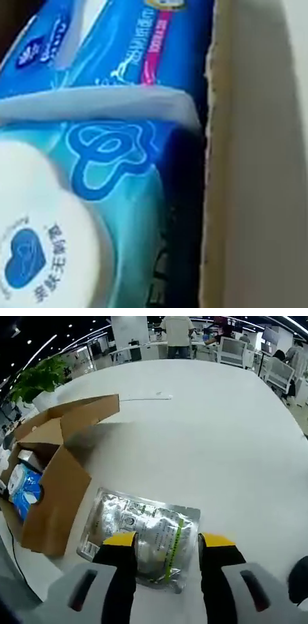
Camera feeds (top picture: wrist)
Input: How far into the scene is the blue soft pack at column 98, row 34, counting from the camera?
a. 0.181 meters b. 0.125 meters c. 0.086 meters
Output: b
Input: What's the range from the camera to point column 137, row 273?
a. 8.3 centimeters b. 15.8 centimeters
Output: a
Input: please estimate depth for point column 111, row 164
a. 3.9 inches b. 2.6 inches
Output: a
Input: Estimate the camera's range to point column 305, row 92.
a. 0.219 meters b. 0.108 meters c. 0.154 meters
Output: c
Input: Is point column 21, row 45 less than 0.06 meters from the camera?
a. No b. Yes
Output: a
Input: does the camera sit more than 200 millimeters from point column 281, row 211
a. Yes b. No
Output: b
